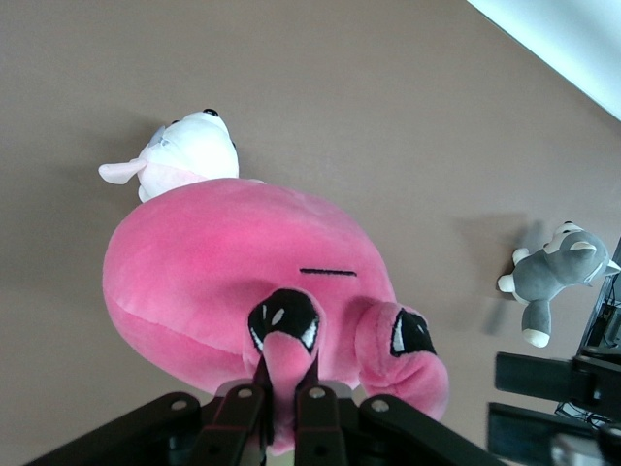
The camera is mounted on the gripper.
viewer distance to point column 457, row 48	661 millimetres
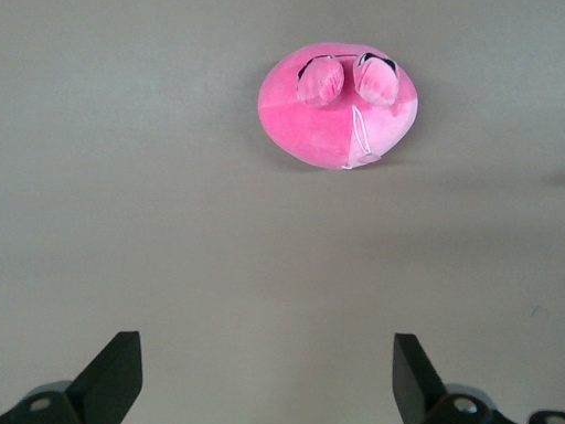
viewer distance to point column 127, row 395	142 millimetres
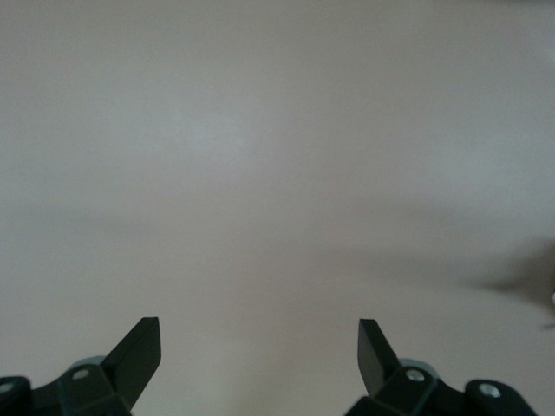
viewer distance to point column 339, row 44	557 millimetres
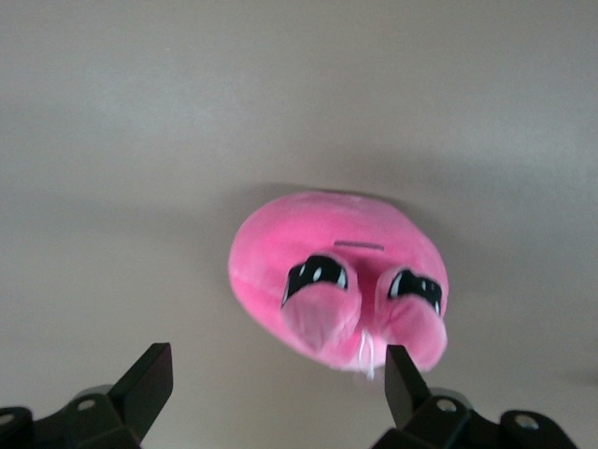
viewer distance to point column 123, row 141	362 millimetres
